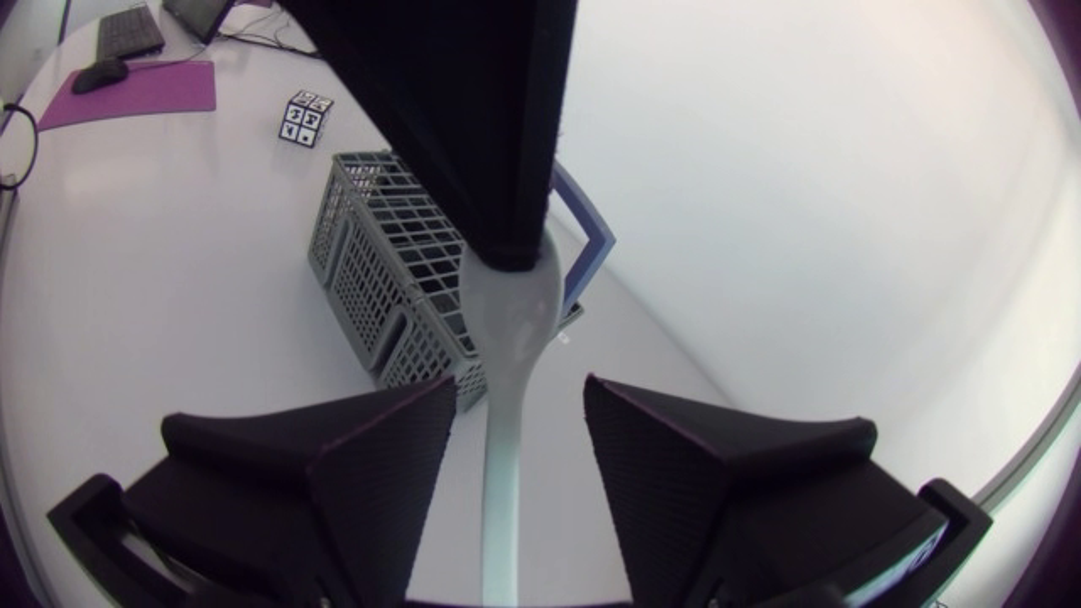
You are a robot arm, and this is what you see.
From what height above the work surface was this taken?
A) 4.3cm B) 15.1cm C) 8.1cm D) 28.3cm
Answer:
D
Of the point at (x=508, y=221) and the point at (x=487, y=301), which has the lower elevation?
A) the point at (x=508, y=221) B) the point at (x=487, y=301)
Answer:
B
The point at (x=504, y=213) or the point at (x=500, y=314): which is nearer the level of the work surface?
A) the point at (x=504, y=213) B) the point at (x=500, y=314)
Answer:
B
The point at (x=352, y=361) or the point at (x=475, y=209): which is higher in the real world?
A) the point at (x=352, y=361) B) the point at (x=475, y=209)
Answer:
B
